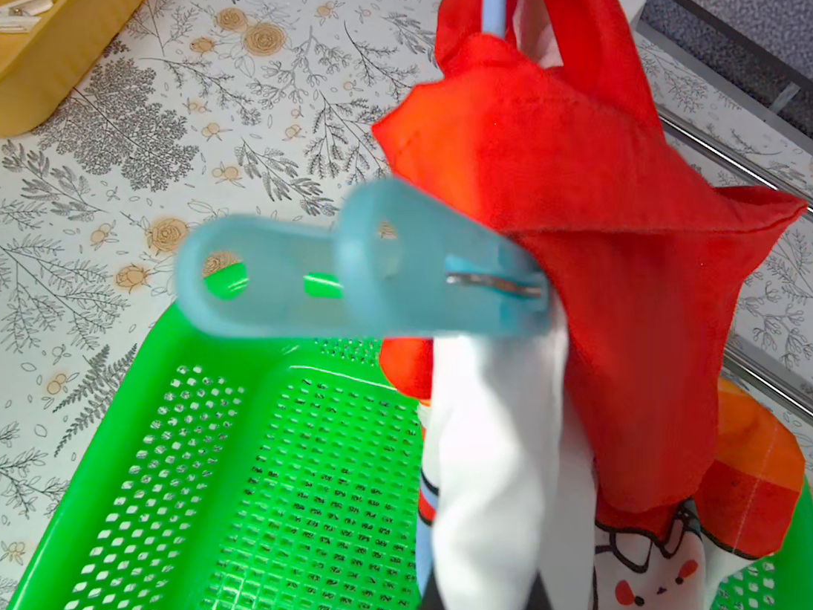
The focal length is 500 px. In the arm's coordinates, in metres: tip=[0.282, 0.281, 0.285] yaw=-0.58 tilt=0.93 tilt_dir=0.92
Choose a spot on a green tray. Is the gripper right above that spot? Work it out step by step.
Green tray: at (258, 499)
Where the gripper would land: (440, 529)
Error right in the image ≈ -0.121 m
Error up in the image ≈ 0.015 m
Image right, in the arm's axes = (cos(yaw), sin(yaw)) = (cos(-0.58), sin(-0.58)) = (0.836, -0.548)
Image up, in the arm's axes = (-sin(yaw), cos(yaw)) = (0.548, 0.836)
Move = error right * image right + error up * image up = -0.121 * (0.836, -0.548) + 0.015 * (0.548, 0.836) = (-0.093, 0.079) m
Target = tip + move = (0.282, 0.281) + (-0.093, 0.079) = (0.189, 0.360) m
Length of the move = sqrt((-0.093)^2 + 0.079^2) = 0.122 m
Lined up (within 0.02 m)? 0.122 >= 0.02, so no
